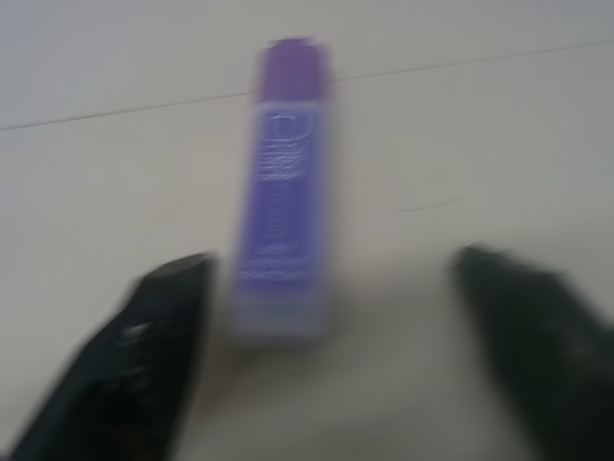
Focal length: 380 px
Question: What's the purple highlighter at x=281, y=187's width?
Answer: about 2.3 cm

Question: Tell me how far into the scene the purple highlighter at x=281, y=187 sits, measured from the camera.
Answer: about 9.8 cm

